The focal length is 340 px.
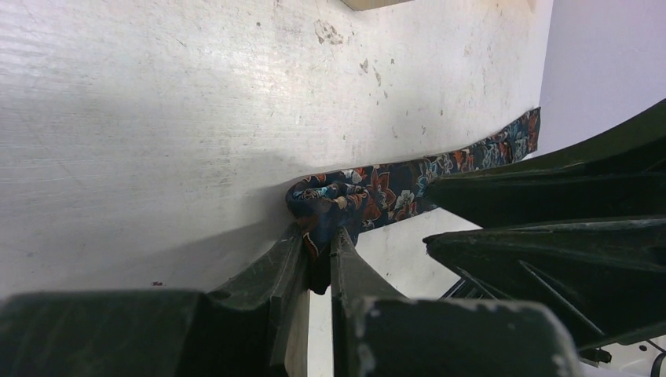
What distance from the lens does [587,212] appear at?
0.572 feet

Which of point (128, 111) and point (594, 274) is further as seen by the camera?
point (594, 274)

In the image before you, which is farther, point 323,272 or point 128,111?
point 323,272

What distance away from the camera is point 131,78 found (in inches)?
4.19

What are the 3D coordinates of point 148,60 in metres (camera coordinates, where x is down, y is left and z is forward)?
(-0.043, 0.059, 0.109)

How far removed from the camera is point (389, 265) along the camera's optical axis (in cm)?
26.3

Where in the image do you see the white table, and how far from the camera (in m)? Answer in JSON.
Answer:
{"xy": [157, 117], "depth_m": 0.114}

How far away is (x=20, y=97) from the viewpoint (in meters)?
0.087

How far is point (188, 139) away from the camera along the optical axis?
0.406ft

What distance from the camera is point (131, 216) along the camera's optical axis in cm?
11.3

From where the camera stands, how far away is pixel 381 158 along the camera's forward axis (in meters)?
0.230

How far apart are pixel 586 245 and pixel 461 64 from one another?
0.233 meters

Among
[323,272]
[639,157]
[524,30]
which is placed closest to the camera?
[323,272]

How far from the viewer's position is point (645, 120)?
16.0 cm

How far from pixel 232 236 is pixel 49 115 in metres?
0.075

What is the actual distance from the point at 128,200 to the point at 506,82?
0.476 meters

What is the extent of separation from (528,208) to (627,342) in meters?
0.070

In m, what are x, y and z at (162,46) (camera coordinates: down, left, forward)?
(-0.048, 0.056, 0.112)
